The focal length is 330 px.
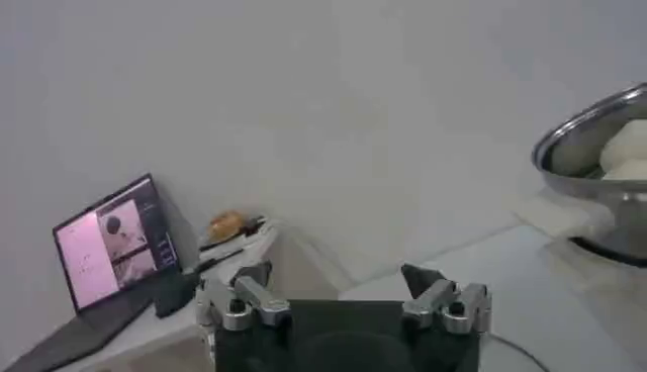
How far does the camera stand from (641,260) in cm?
25.1

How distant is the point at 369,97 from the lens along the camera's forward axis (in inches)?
26.01

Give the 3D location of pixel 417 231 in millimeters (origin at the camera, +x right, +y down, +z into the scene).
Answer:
(206, 97, 716)

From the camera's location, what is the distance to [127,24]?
0.730m

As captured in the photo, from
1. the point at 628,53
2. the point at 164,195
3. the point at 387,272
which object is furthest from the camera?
the point at 164,195

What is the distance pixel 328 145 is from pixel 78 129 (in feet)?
2.078

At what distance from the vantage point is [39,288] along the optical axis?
983 mm

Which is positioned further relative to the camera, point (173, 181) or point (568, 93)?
point (173, 181)

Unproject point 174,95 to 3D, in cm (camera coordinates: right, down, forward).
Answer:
(-33.2, -20.6, 74.9)

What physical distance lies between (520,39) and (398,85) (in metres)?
0.216

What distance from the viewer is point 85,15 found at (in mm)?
744

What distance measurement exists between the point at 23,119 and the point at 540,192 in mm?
1124

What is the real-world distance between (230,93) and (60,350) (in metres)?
0.602

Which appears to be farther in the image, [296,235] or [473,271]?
[296,235]

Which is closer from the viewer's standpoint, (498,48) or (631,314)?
(631,314)

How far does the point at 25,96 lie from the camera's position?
32.70 inches

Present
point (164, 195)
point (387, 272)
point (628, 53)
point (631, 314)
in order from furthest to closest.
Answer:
point (164, 195)
point (387, 272)
point (628, 53)
point (631, 314)

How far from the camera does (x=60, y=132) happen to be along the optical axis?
2.747ft

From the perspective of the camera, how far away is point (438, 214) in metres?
0.696

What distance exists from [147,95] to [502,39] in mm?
744

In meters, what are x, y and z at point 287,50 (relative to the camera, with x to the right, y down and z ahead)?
(-0.068, -0.275, 0.670)

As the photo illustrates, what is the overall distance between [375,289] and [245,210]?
0.348 metres

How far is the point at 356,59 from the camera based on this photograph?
25.45 inches
